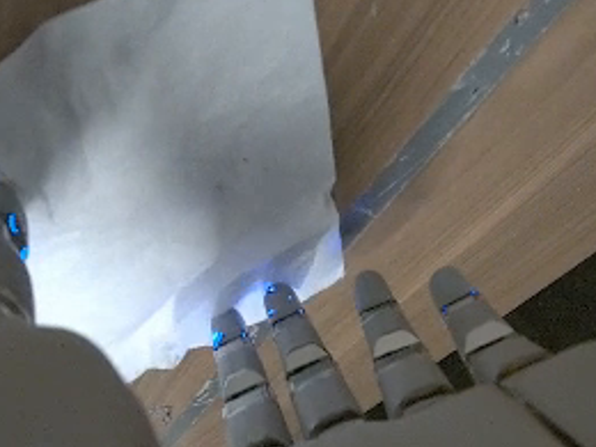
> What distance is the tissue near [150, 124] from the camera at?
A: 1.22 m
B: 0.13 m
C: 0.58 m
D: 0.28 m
B
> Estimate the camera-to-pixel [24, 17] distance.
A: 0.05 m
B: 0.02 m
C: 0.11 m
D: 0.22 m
C
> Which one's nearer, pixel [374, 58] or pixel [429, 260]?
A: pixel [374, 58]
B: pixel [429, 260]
A
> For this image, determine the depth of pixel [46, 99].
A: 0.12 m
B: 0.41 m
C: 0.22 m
A
